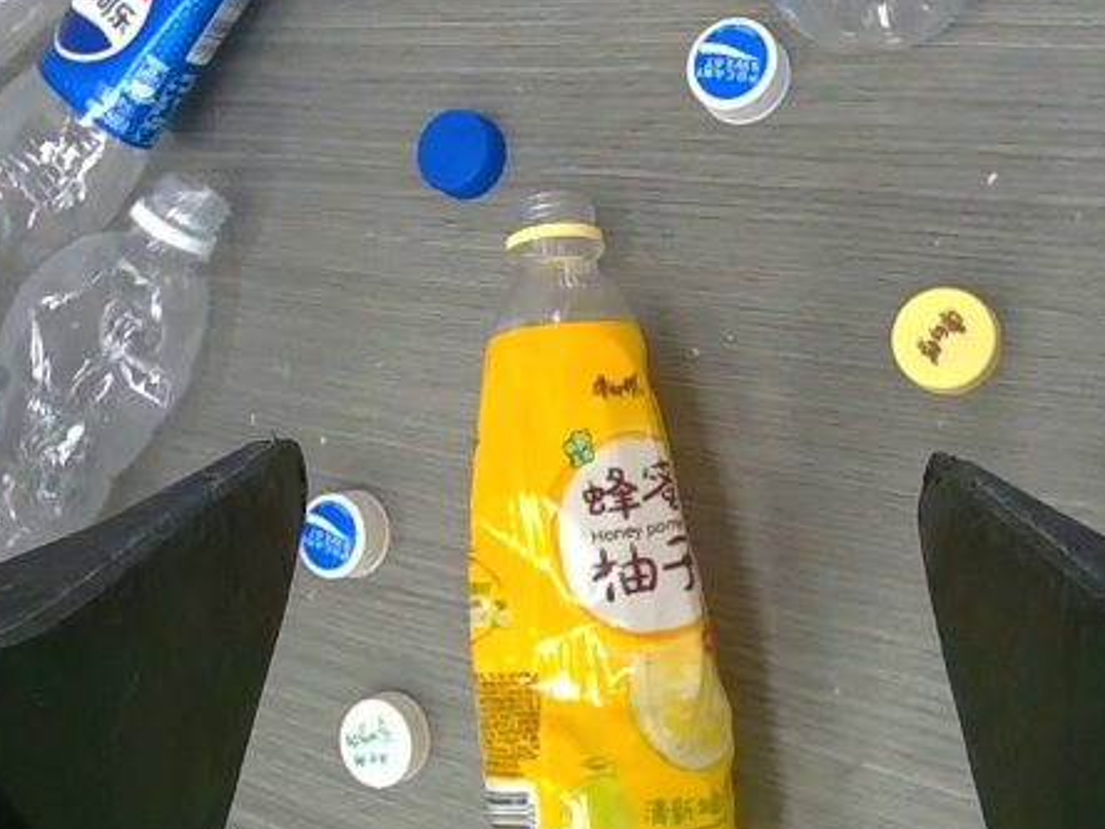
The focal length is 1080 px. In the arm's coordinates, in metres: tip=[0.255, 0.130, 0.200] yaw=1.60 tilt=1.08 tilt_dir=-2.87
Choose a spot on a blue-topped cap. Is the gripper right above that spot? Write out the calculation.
Blue-topped cap: pixel (461, 150)
Spot straight below the gripper: (874, 491)
Offset right in the picture ≈ -0.136 m
Offset up in the picture ≈ 0.117 m
Picture right, in the arm's axes = (cos(yaw), sin(yaw)) = (cos(1.60), sin(1.60)) = (-0.029, 1.000)
Picture up, in the arm's axes = (-sin(yaw), cos(yaw)) = (-1.000, -0.029)
Move = offset right × picture right + offset up × picture up = -0.136 × (-0.029, 1.000) + 0.117 × (-1.000, -0.029) = (-0.113, -0.139) m
Target = tip + move = (0.255, 0.130) + (-0.113, -0.139) = (0.142, -0.009) m
Distance to move = √((-0.113)² + (-0.139)²) = 0.179 m
Lined up (within 0.02 m)? 0.179 ≥ 0.02, so no
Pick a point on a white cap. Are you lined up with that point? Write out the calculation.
White cap: pixel (382, 728)
Spot straight below the gripper: (874, 491)
Offset right in the picture ≈ -0.166 m
Offset up in the picture ≈ -0.080 m
Picture right, in the arm's axes = (cos(yaw), sin(yaw)) = (cos(1.60), sin(1.60)) = (-0.029, 1.000)
Picture up, in the arm's axes = (-sin(yaw), cos(yaw)) = (-1.000, -0.029)
Move = offset right × picture right + offset up × picture up = -0.166 × (-0.029, 1.000) + (-0.080) × (-1.000, -0.029) = (0.085, -0.164) m
Target = tip + move = (0.255, 0.130) + (0.085, -0.164) = (0.340, -0.034) m
Distance to move = √(0.085² + (-0.164)²) = 0.185 m
Lined up (within 0.02 m)? 0.185 ≥ 0.02, so no
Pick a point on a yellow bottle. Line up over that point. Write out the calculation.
Yellow bottle: pixel (601, 698)
Spot straight below the gripper: (874, 491)
Offset right in the picture ≈ -0.063 m
Offset up in the picture ≈ -0.056 m
Picture right, in the arm's axes = (cos(yaw), sin(yaw)) = (cos(1.60), sin(1.60)) = (-0.029, 1.000)
Picture up, in the arm's axes = (-sin(yaw), cos(yaw)) = (-1.000, -0.029)
Move = offset right × picture right + offset up × picture up = -0.063 × (-0.029, 1.000) + (-0.056) × (-1.000, -0.029) = (0.058, -0.061) m
Target = tip + move = (0.255, 0.130) + (0.058, -0.061) = (0.313, 0.069) m
Distance to move = √(0.058² + (-0.061)²) = 0.084 m
Lined up before the move (within 0.02 m)? 0.084 ≥ 0.02, so no
